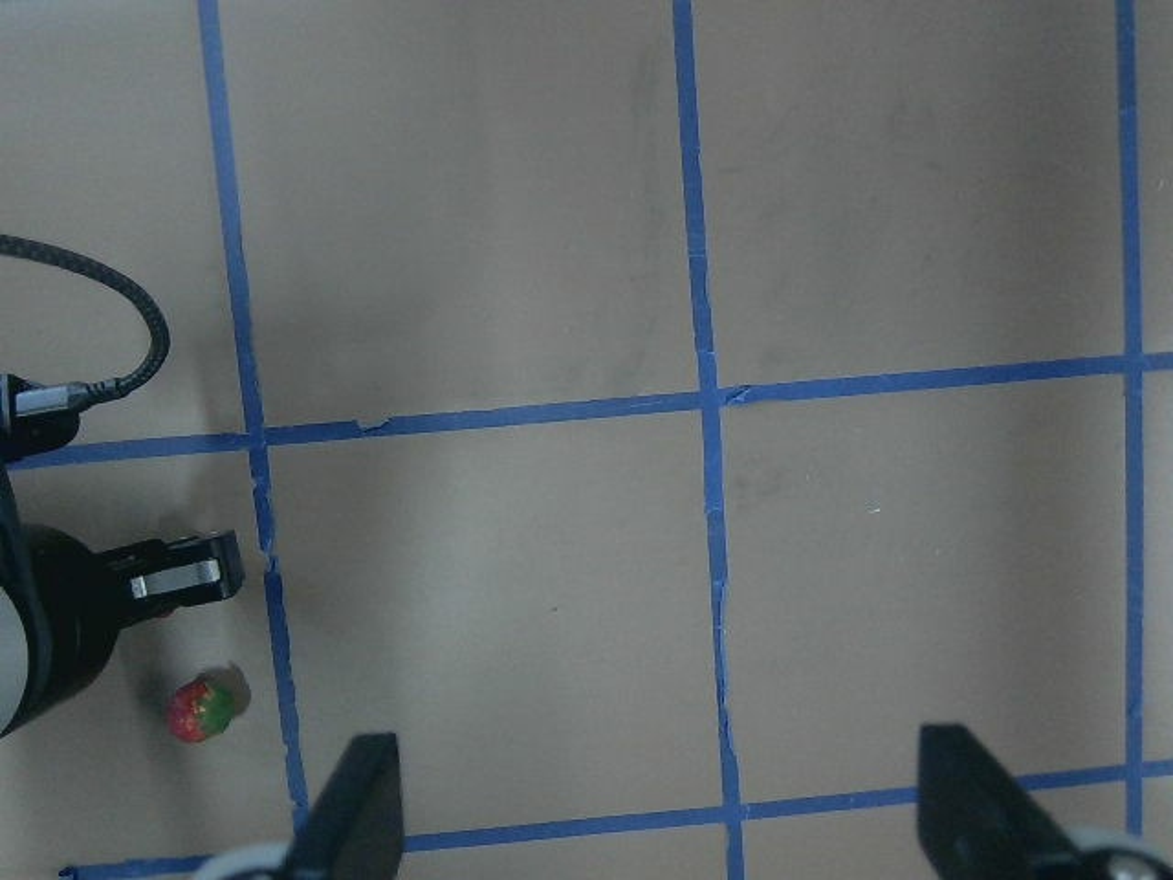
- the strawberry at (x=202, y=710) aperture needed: 3.0 centimeters
